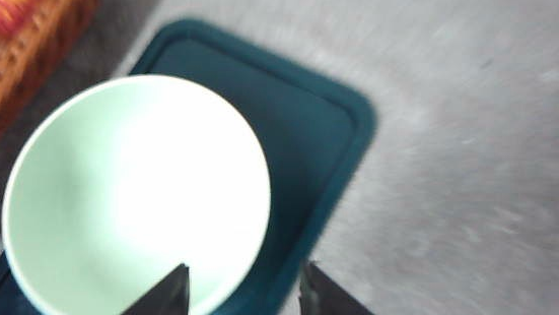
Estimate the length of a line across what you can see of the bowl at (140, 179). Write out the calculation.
True size ~ 13.3 cm
Edges: (2, 219), (269, 187)
Size in pixels = sqrt((269 - 2)**2 + (219 - 187)**2) = 269 px
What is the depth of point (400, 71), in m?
0.299
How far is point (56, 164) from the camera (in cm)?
25.4
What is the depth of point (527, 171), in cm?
27.3
